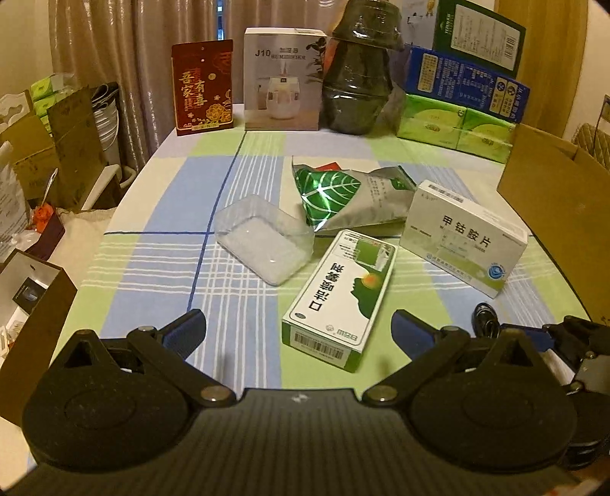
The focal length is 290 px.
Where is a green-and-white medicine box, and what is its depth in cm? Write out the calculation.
Location: (341, 293)
Endpoints: (305, 284), (377, 311)
Span in the image = sqrt((377 - 305)**2 + (311 - 284)**2) = 77 px
Actual span ~ 5.4 cm
Distance = focal length * actual span / span in the image = 290 * 5.4 / 77 = 20.3 cm
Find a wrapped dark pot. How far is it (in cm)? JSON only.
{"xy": [362, 68], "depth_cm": 40.2}
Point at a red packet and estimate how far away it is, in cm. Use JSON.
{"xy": [201, 86], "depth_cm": 39.7}
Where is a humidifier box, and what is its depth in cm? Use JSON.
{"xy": [284, 78], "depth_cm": 41.2}
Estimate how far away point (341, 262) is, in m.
0.22
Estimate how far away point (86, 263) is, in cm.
56.6
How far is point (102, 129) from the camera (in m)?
0.98
